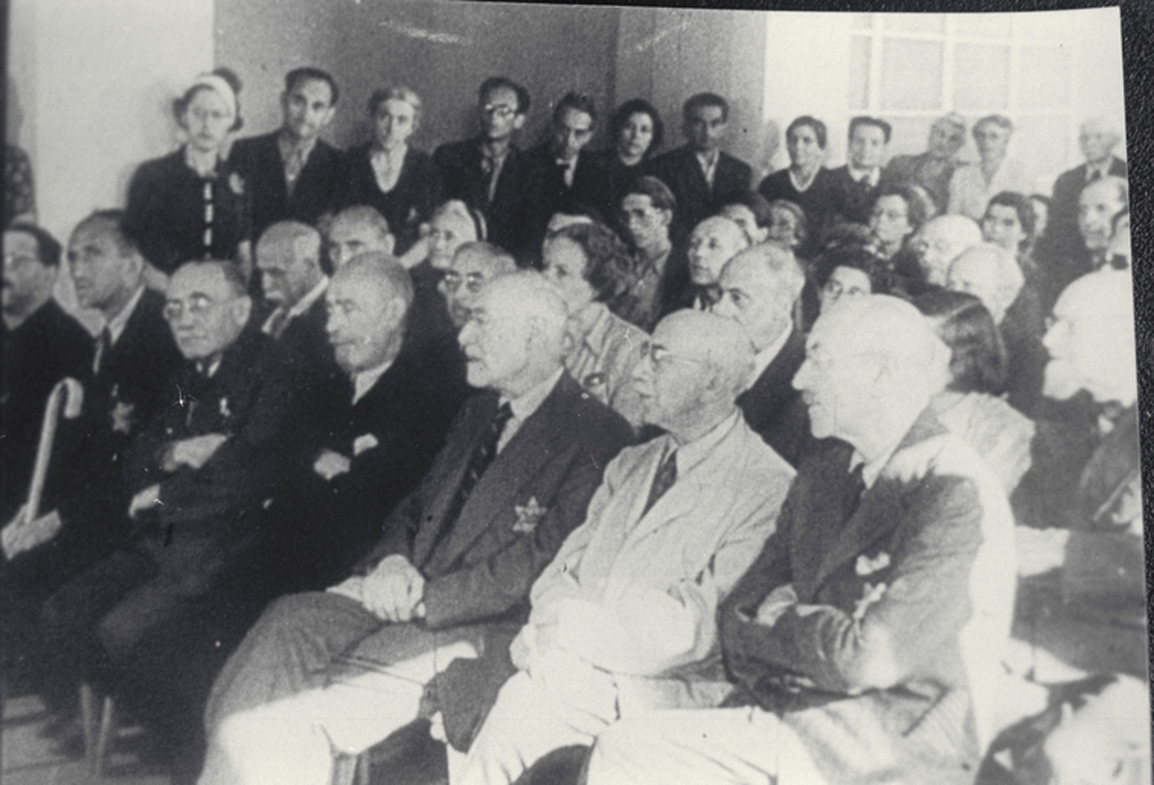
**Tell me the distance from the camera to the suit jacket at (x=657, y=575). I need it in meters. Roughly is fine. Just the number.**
3.4

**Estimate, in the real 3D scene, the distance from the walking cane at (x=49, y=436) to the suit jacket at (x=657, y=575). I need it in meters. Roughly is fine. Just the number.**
1.3

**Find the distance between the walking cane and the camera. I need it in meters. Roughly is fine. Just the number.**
3.4

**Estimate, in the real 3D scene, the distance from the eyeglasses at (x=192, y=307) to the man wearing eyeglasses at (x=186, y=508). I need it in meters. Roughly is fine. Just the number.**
0.4

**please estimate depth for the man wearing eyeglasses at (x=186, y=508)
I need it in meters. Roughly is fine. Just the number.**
3.4

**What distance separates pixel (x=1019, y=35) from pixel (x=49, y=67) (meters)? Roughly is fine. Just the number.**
2.0

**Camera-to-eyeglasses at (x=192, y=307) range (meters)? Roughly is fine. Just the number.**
3.4

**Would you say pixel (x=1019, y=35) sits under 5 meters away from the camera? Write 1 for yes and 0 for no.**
1

